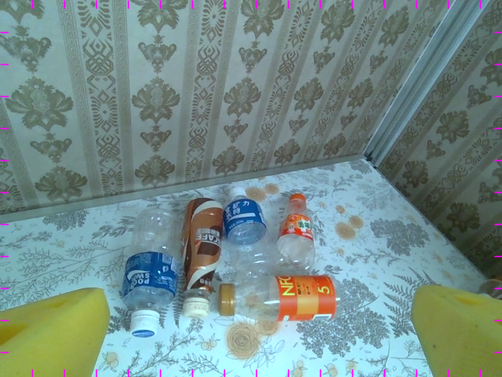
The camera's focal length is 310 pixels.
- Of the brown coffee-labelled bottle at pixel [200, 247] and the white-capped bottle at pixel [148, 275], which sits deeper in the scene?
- the brown coffee-labelled bottle
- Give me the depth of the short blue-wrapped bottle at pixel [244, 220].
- 45.0 cm
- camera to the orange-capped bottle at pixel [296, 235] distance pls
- 45.9 cm
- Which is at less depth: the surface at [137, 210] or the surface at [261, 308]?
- the surface at [261, 308]
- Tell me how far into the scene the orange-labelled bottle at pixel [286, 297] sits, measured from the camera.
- 38.2 cm
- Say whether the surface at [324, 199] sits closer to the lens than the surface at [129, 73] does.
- no
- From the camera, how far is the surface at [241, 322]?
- 40.4 cm
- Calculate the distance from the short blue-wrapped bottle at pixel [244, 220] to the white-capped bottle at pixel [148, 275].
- 15.5 cm
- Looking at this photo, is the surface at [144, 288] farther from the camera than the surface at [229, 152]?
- no
